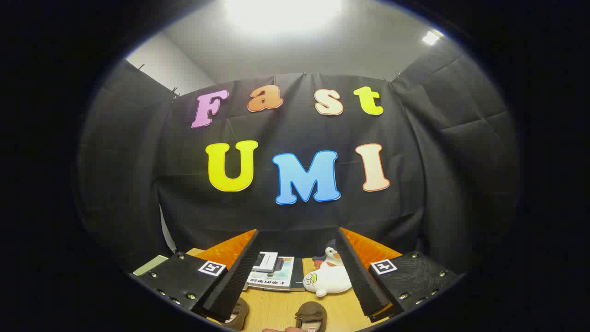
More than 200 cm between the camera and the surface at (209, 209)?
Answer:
No
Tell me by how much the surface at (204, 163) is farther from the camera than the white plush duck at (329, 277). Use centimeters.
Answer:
43.9 cm
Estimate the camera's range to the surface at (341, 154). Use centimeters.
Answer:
82.6 cm
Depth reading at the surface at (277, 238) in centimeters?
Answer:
75.8 cm
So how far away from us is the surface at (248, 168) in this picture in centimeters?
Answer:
81.4 cm
